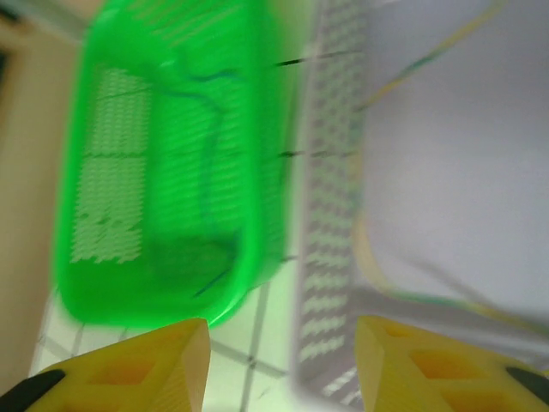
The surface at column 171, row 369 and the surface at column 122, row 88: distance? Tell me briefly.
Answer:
About 444 mm.
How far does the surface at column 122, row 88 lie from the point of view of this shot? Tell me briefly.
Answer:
Estimated at 429 mm.
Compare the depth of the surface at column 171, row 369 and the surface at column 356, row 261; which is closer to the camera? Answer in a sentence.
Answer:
The surface at column 171, row 369 is closest.
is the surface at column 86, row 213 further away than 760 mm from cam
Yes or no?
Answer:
No
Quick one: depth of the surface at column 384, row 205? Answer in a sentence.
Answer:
I'd say 267 mm.
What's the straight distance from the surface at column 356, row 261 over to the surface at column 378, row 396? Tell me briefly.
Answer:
Looks like 202 mm.
